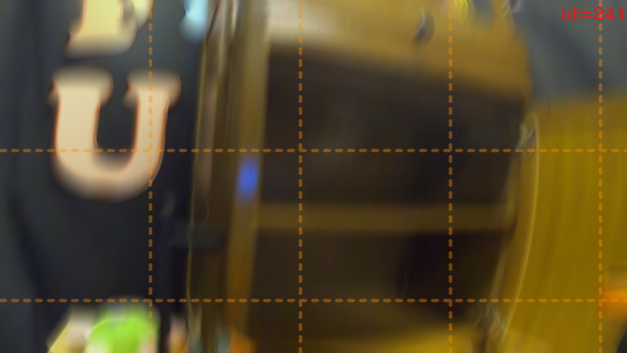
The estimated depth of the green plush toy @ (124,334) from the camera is 566 mm.
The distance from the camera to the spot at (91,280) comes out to 878 mm.
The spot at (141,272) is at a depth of 926 mm.
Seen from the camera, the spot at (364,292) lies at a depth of 959 mm.
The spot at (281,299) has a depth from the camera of 866 mm.
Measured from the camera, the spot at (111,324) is 575 mm away.
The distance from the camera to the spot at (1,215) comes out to 727 mm.
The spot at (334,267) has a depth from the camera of 912 mm.
